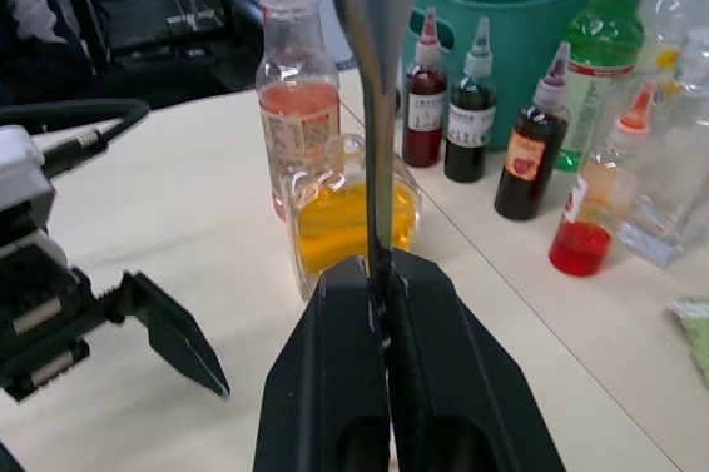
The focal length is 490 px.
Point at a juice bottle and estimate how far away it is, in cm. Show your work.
Pixel: (296, 75)
Edges: (258, 95), (337, 84)
Size in pixels = √((337 − 258)² + (95 − 84)²) = 80 px
Physical size ≈ 5.8 cm
Depth = focal length × physical size ÷ size in pixels = 490 × 5.8 ÷ 80 = 35.5 cm
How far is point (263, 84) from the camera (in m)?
0.355
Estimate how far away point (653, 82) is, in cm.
29.4
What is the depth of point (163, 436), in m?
0.281
